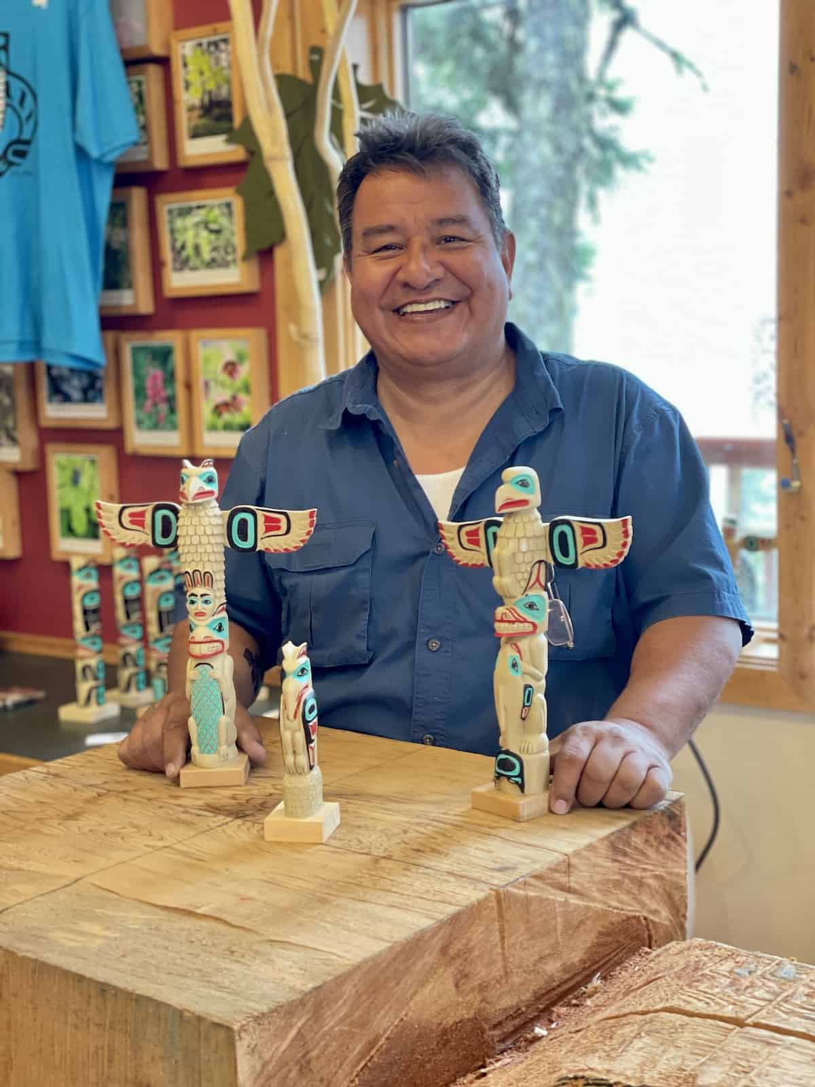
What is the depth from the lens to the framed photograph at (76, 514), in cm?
323.0
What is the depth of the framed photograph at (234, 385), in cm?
291.8
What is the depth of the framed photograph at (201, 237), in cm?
289.5
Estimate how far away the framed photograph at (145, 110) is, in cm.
290.0
